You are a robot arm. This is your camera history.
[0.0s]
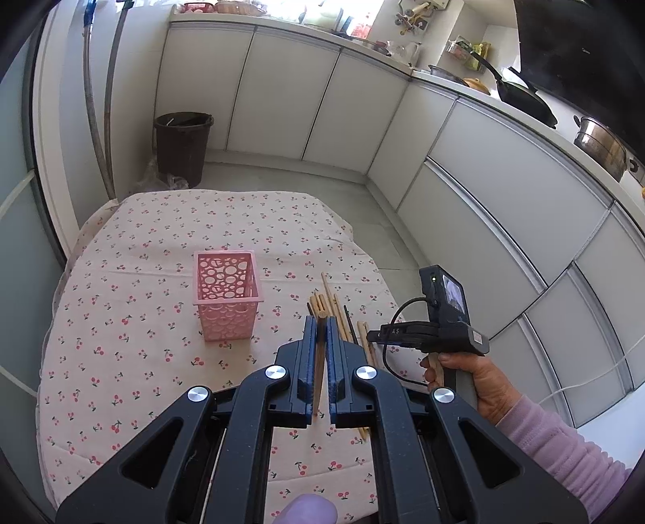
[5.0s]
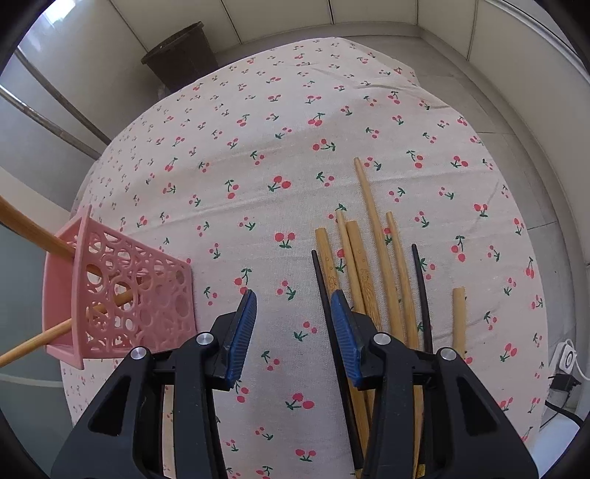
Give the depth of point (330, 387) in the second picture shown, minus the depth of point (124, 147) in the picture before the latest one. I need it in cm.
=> -50.5
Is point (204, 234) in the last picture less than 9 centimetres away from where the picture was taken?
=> No
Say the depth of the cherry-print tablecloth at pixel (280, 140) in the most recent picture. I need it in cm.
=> 17.7
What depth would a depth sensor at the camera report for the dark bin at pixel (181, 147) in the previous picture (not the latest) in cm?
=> 76.3
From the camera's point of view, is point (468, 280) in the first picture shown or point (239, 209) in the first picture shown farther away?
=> point (468, 280) in the first picture shown
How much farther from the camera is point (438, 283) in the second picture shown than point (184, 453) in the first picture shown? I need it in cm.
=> 8.5
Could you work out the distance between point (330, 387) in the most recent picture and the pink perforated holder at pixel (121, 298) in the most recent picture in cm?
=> 13.1
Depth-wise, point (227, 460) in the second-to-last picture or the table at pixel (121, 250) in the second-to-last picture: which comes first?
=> point (227, 460) in the second-to-last picture
